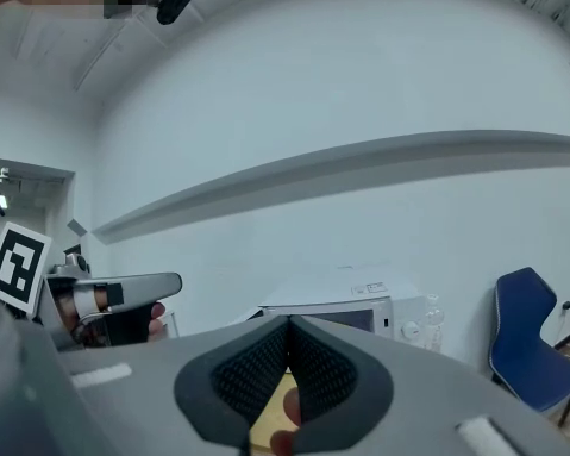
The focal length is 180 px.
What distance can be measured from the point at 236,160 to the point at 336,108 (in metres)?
0.496

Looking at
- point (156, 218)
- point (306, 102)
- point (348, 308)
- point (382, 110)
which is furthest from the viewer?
point (156, 218)

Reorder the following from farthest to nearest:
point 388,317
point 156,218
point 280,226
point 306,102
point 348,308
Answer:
1. point 156,218
2. point 280,226
3. point 306,102
4. point 348,308
5. point 388,317

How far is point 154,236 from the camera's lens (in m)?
1.223

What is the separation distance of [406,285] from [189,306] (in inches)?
49.11

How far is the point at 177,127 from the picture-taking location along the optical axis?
949 millimetres

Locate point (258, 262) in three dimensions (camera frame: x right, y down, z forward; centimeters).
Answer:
(-13.8, 18.1, 92.8)

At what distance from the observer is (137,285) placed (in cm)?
13.3

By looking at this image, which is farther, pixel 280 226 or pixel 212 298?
pixel 212 298

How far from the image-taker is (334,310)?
0.428m

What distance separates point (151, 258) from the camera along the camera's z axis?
123.1 cm

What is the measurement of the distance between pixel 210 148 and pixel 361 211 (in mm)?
810

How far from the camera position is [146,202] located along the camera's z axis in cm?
101.7

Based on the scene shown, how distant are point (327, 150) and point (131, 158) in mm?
1457

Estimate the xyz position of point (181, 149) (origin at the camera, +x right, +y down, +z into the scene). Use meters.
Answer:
(-0.603, -0.456, 0.925)

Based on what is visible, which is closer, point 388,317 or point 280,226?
point 388,317

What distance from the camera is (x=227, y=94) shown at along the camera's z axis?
2.744 ft

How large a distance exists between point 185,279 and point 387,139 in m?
1.374

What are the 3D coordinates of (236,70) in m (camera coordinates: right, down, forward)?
(-0.287, -0.902, 0.830)

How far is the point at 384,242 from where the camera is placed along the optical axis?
28.98 inches

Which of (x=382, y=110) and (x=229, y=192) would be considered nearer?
(x=382, y=110)

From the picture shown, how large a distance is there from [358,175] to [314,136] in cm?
27.5

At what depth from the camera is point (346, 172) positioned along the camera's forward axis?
0.801 metres
